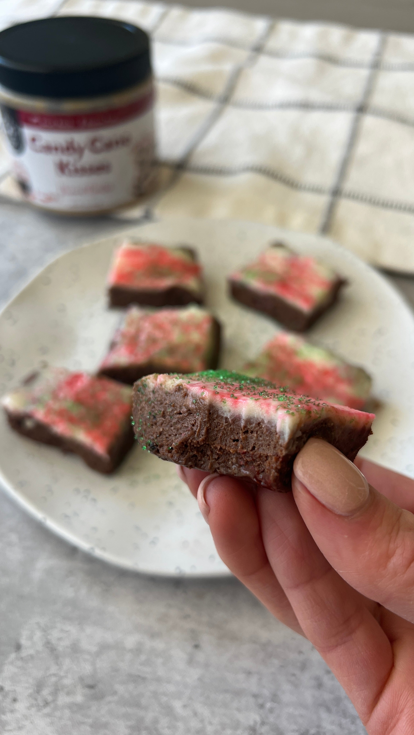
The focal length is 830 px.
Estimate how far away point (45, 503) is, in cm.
22.2
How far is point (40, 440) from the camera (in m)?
0.241
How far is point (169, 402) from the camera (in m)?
0.169
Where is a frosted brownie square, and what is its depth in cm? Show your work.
Pixel: (239, 423)
Endpoints: (132, 412), (367, 437)
Apparent size = √((367 − 132)² + (437 − 412)²) = 236 px
Actual size ≈ 4.7 cm
Distance from the camera = focal length × actual size ÷ apparent size = 830 × 4.7 ÷ 236 = 16.5 cm
